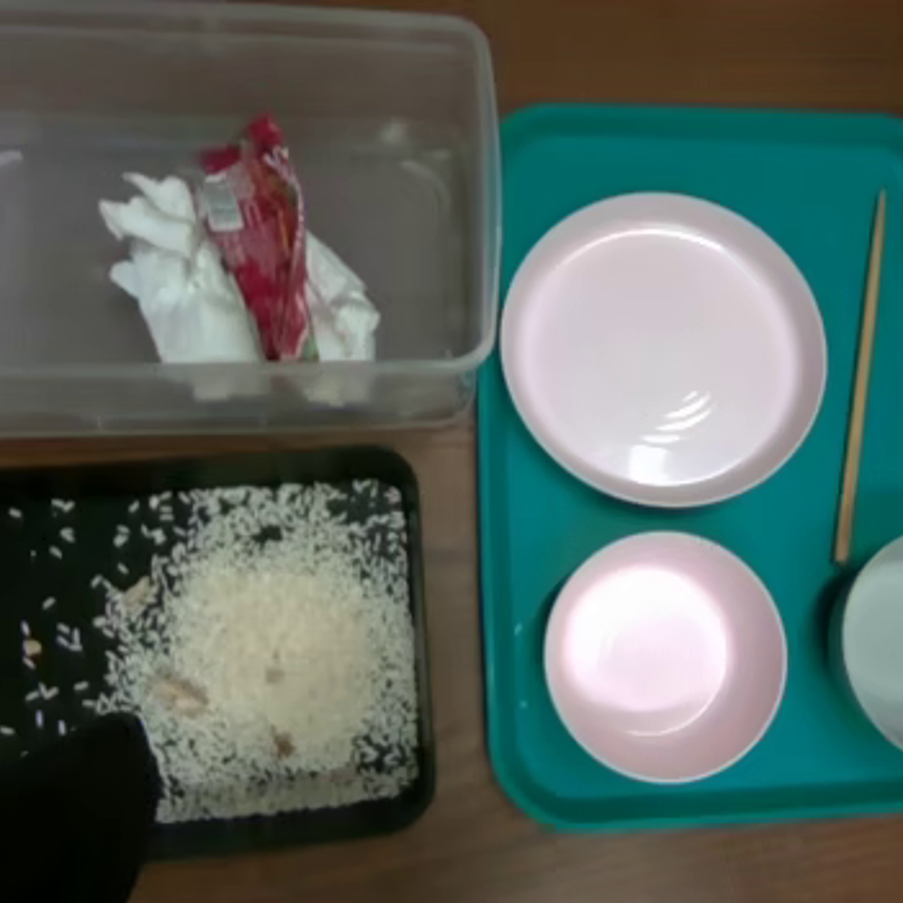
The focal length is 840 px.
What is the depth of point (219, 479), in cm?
44.3
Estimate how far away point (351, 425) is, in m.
0.448
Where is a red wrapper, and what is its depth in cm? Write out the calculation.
Position in the image: (250, 189)
Opposite edges: (220, 246), (302, 236)
Span in the image = sqrt((302 - 220)**2 + (246 - 236)**2) = 83 px
Actual span ~ 4.4 cm
Depth = focal length * actual span / span in the image = 840 * 4.4 / 83 = 44.5 cm
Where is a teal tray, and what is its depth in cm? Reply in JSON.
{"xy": [793, 168], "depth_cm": 52.9}
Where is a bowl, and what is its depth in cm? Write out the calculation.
Position in the image: (667, 629)
Opposite edges: (666, 533), (666, 783)
Span in the image = 783 - 533 = 250 px
Actual span ~ 12.1 cm
Depth = focal length * actual span / span in the image = 840 * 12.1 / 250 = 40.7 cm
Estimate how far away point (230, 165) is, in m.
0.439
